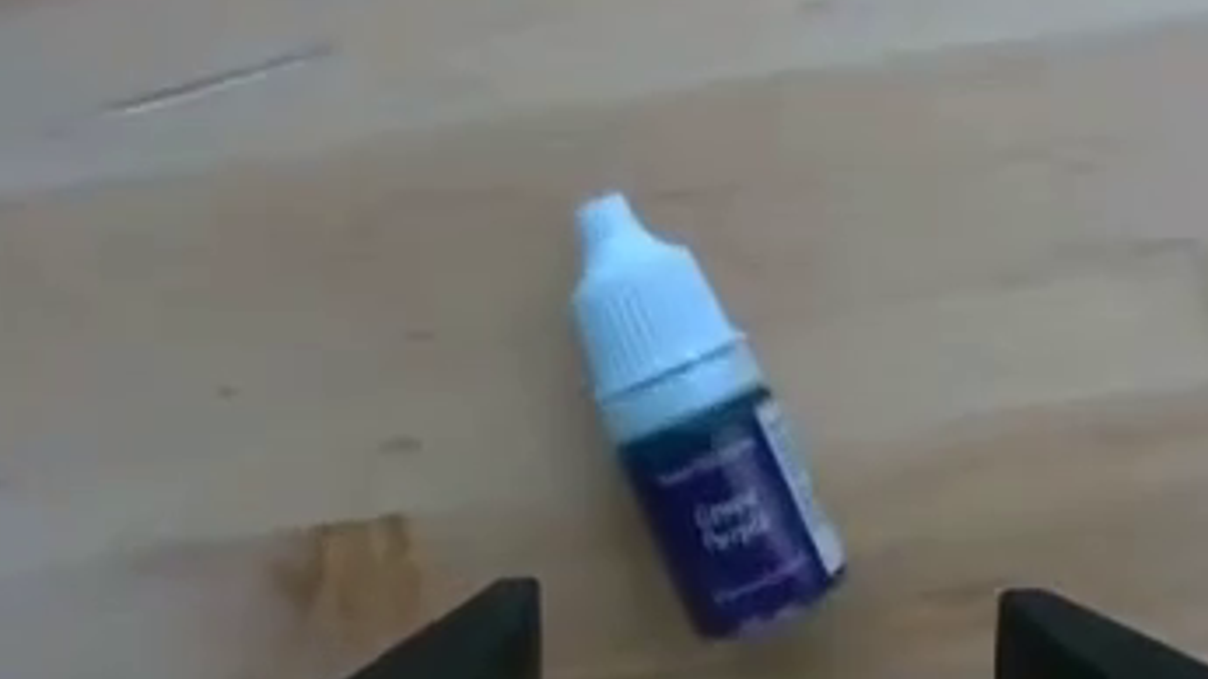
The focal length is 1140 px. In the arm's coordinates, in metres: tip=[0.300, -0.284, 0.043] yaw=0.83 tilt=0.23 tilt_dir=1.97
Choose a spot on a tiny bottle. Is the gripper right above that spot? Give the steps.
Tiny bottle: at (695, 418)
Going straight down, the gripper lands at: (755, 599)
Gap right in the image ≈ -0.006 m
Gap up in the image ≈ 0.019 m
Image right, in the arm's axes = (cos(yaw), sin(yaw)) = (cos(0.83), sin(0.83)) = (0.675, 0.738)
Image up, in the arm's axes = (-sin(yaw), cos(yaw)) = (-0.738, 0.675)
Move = gap right × image right + gap up × image up = -0.006 × (0.675, 0.738) + 0.019 × (-0.738, 0.675) = (-0.018, 0.008) m
Target = tip + move = (0.300, -0.284) + (-0.018, 0.008) = (0.282, -0.276) m
Distance to move = √((-0.018)² + 0.008²) = 0.01970 m
Lined up (within 0.02 m)? 0.01970 < 0.02, so yes
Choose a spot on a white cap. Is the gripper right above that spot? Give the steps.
White cap: at (646, 309)
Going straight down, the gripper lands at: (755, 599)
Gap right in the image ≈ -0.011 m
Gap up in the image ≈ 0.030 m
Image right, in the arm's axes = (cos(yaw), sin(yaw)) = (cos(0.83), sin(0.83)) = (0.675, 0.738)
Image up, in the arm's axes = (-sin(yaw), cos(yaw)) = (-0.738, 0.675)
Move = gap right × image right + gap up × image up = -0.011 × (0.675, 0.738) + 0.030 × (-0.738, 0.675) = (-0.030, 0.012) m
Target = tip + move = (0.300, -0.284) + (-0.030, 0.012) = (0.270, -0.272) m
Distance to move = √((-0.030)² + 0.012²) = 0.032 m
Lined up (within 0.02 m)? 0.032 ≥ 0.02, so no
